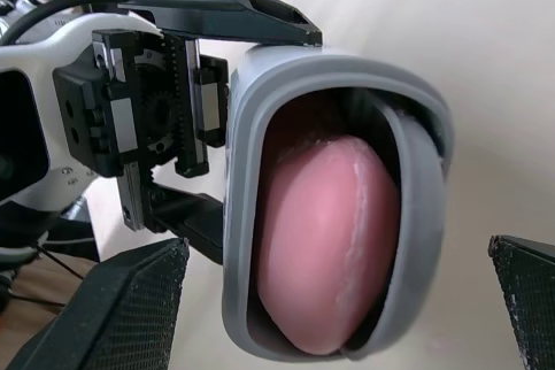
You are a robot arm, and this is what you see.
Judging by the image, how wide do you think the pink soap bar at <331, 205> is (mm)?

Roughly 25 millimeters.

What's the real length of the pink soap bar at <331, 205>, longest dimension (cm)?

It's about 3.9 centimeters long.

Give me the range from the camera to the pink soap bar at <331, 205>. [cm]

The depth is 7.5 centimeters.

